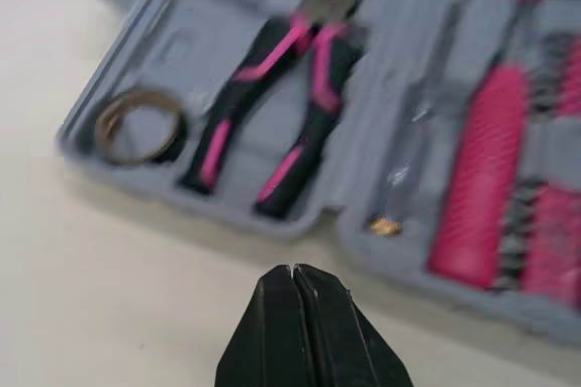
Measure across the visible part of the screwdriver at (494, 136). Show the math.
True size ≈ 2.4 cm
Opposite edges: (464, 129), (522, 144)
Apparent size = √((522 - 464)² + (144 - 129)²) = 60 px
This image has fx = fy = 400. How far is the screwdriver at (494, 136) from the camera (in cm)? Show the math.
Distance = focal length × true size / apparent size = 400 × 2.4 / 60 = 16.0 cm
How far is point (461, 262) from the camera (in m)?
0.150
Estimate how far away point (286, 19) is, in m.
0.195
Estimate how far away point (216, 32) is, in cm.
20.4
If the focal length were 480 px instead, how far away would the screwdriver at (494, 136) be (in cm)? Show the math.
Distance = focal length × true size / apparent size = 480 × 2.4 / 60 = 19.2 cm
